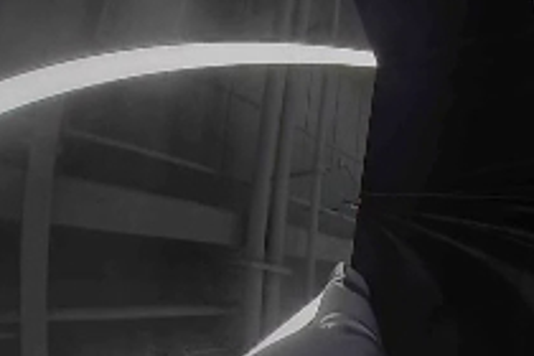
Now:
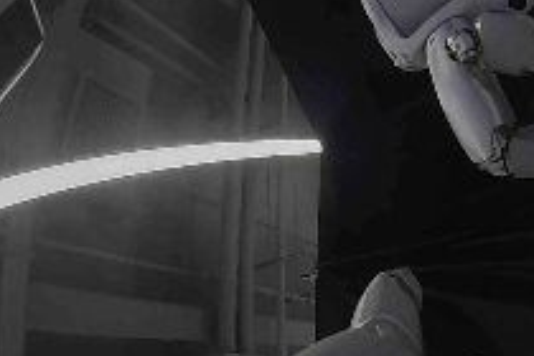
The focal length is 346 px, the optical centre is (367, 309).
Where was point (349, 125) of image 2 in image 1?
[411, 48]
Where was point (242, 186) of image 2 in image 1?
[284, 90]
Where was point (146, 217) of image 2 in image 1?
[181, 111]
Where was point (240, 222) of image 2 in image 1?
[280, 127]
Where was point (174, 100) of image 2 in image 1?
out of view
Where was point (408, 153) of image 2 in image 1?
[474, 94]
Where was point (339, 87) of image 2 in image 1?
[405, 5]
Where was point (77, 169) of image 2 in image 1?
[110, 62]
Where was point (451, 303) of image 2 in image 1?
[506, 275]
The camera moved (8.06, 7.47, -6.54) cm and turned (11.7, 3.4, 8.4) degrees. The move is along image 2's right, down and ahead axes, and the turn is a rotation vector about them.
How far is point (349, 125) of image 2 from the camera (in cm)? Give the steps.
Match in image 1: (411, 48)
Lens distortion: too large to triangulate
Depth ≈ 162.0 cm
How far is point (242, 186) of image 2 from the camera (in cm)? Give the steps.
Match in image 1: (284, 90)
Lens distortion: too large to triangulate
Depth ≈ 237.4 cm
